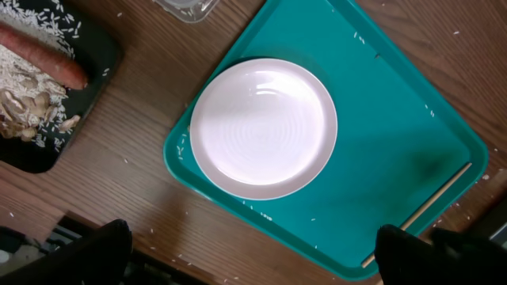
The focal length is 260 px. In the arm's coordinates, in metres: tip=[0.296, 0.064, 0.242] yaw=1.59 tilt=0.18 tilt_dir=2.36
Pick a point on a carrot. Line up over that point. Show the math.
Carrot: pixel (51, 62)
Spot straight below the gripper: (229, 107)
Offset right in the image: about -0.180 m
Offset up in the image: about 0.054 m
Image right, in the arm's axes = (cos(yaw), sin(yaw)) = (cos(1.59), sin(1.59)) = (-0.019, 1.000)
Image up, in the arm's axes = (-sin(yaw), cos(yaw)) = (-1.000, -0.019)
Move = offset right * image right + offset up * image up = -0.180 * (-0.019, 1.000) + 0.054 * (-1.000, -0.019) = (-0.051, -0.181) m
New position = tip + move = (0.296, 0.064) + (-0.051, -0.181) = (0.245, -0.117) m
Length of the move = sqrt((-0.051)^2 + (-0.181)^2) = 0.188 m
Lined up before moving (within 0.02 m)? 0.188 >= 0.02, so no
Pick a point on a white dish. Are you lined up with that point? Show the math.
White dish: pixel (264, 121)
Spot straight below the gripper: (229, 107)
Offset right in the image: about 0.046 m
Offset up in the image: about -0.019 m
Image right, in the arm's axes = (cos(yaw), sin(yaw)) = (cos(1.59), sin(1.59)) = (-0.019, 1.000)
Image up, in the arm's axes = (-sin(yaw), cos(yaw)) = (-1.000, -0.019)
Move = offset right * image right + offset up * image up = 0.046 * (-0.019, 1.000) + (-0.019) * (-1.000, -0.019) = (0.018, 0.046) m
New position = tip + move = (0.296, 0.064) + (0.018, 0.046) = (0.314, 0.110) m
Length of the move = sqrt(0.018^2 + 0.046^2) = 0.049 m
Lined up (within 0.02 m)? 0.049 >= 0.02, so no
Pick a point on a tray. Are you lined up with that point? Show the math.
Tray: pixel (407, 142)
Spot straight below the gripper: (229, 107)
Offset right in the image: about 0.259 m
Offset up in the image: about -0.056 m
Image right, in the arm's axes = (cos(yaw), sin(yaw)) = (cos(1.59), sin(1.59)) = (-0.019, 1.000)
Image up, in the arm's axes = (-sin(yaw), cos(yaw)) = (-1.000, -0.019)
Move = offset right * image right + offset up * image up = 0.259 * (-0.019, 1.000) + (-0.056) * (-1.000, -0.019) = (0.051, 0.260) m
New position = tip + move = (0.296, 0.064) + (0.051, 0.260) = (0.347, 0.324) m
Length of the move = sqrt(0.051^2 + 0.260^2) = 0.265 m
Lined up (within 0.02 m)? 0.265 >= 0.02, so no
